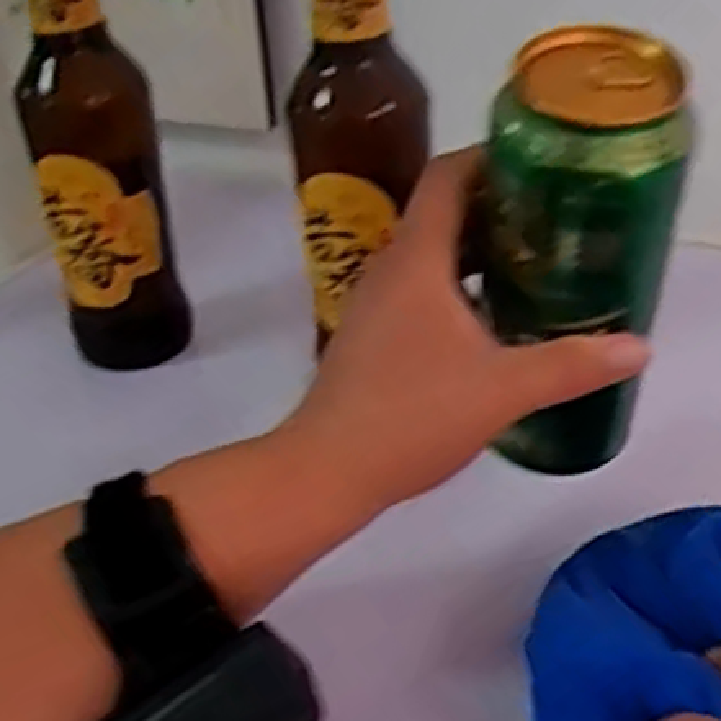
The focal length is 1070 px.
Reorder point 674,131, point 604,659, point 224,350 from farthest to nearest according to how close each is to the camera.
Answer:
point 224,350 > point 604,659 > point 674,131

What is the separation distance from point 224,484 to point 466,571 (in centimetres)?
12.8

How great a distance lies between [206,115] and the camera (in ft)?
2.815

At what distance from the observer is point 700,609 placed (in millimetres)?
356

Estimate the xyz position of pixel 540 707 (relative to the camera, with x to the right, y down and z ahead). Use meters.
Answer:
(0.058, 0.112, 0.348)

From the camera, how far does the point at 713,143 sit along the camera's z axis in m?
0.558

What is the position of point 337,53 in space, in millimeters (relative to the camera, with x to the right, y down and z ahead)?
(-10, -135, 472)

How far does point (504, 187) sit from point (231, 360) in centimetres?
32.3

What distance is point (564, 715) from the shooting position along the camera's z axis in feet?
1.124

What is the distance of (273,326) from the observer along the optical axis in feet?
2.138

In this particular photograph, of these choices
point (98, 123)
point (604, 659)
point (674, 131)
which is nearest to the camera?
point (674, 131)

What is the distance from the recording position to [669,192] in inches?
12.93

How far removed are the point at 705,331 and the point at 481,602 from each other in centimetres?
21.0

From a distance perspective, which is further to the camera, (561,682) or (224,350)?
(224,350)

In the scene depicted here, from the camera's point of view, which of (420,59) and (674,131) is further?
(420,59)

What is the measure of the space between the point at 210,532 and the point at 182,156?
0.581 metres

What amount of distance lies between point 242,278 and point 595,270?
404 mm

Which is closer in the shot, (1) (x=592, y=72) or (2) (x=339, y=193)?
(1) (x=592, y=72)

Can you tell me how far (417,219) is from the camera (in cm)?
36.1

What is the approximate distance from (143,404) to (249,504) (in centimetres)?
30.5

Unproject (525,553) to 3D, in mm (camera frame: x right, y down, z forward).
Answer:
(67, 78, 436)

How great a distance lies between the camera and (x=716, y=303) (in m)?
0.566

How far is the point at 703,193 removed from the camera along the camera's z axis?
582mm
